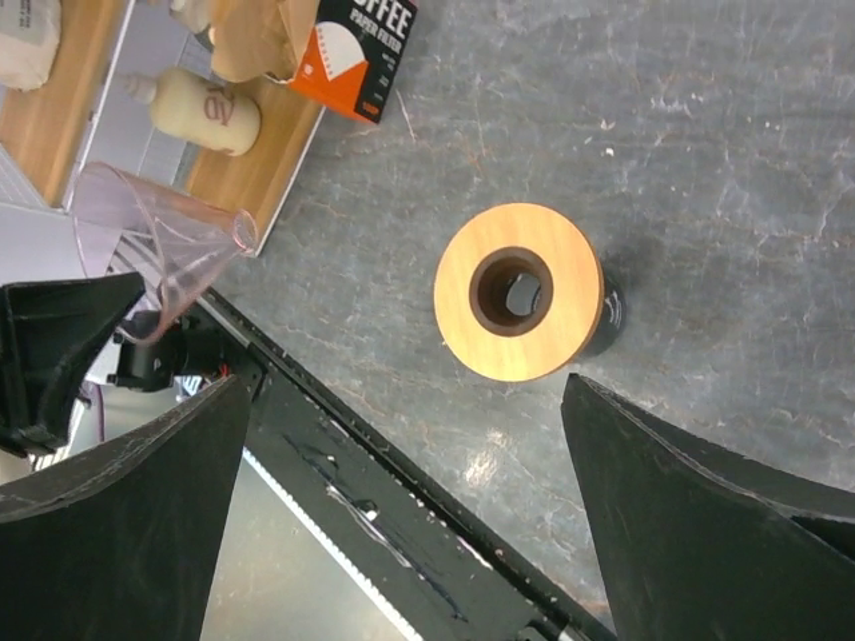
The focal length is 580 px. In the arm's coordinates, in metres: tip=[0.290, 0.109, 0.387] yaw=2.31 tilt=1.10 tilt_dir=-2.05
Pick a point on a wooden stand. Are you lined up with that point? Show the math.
Wooden stand: pixel (520, 291)
Going straight down, the gripper lands at: (668, 384)
Gap right in the picture ≈ -0.077 m
Gap up in the picture ≈ 0.067 m
Picture right, in the arm's axes = (cos(yaw), sin(yaw)) = (cos(2.31), sin(2.31)) = (-0.674, 0.739)
Picture up, in the arm's axes = (-sin(yaw), cos(yaw)) = (-0.739, -0.674)
Move = gap right × picture right + gap up × picture up = -0.077 × (-0.674, 0.739) + 0.067 × (-0.739, -0.674) = (0.002, -0.102) m
New position = tip + move = (0.290, 0.109) + (0.002, -0.102) = (0.292, 0.007) m
Distance to move = √(0.002² + (-0.102)²) = 0.102 m
Lined up (within 0.02 m)? 0.102 ≥ 0.02, so no
